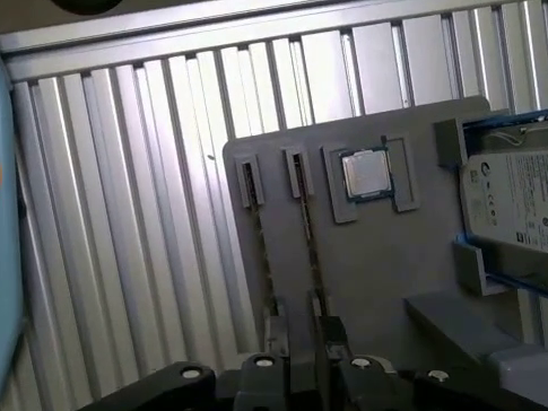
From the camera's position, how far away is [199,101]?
33.4cm

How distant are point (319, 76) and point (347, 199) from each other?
0.314ft

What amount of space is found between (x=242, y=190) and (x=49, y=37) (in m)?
0.182

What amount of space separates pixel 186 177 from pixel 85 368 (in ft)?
0.551

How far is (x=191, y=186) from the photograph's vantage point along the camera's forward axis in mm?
339

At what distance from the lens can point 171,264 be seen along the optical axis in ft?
1.125

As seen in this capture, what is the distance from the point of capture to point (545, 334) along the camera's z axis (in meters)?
0.365

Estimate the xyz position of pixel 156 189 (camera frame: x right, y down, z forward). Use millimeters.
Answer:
(-89, -13, 338)

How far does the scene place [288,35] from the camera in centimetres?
33.3

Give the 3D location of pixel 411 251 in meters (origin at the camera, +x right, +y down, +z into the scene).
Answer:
(0.106, 0.035, 0.345)

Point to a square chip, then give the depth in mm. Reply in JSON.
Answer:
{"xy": [365, 174], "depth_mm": 327}

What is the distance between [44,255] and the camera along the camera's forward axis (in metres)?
0.336

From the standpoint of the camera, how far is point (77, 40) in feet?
1.054

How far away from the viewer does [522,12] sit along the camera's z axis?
0.343 m

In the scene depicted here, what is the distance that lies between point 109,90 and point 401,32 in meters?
0.226

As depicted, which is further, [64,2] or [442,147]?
[64,2]

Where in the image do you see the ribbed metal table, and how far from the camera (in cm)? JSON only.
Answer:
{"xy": [130, 202], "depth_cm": 33.7}

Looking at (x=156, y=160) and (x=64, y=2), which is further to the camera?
(x=64, y=2)

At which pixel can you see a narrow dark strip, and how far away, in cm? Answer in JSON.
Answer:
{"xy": [311, 246], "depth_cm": 33.7}

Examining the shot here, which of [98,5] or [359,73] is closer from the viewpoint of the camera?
[359,73]
